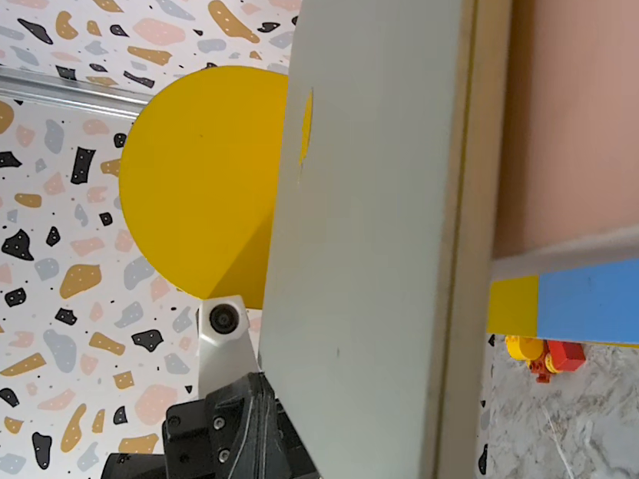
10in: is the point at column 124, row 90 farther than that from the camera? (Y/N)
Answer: Y
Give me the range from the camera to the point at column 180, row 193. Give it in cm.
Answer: 45.1cm
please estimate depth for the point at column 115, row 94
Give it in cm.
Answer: 82.3cm
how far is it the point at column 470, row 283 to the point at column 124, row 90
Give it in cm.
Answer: 83.6cm
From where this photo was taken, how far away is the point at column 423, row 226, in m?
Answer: 0.076m
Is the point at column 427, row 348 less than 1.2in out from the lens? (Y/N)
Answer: N
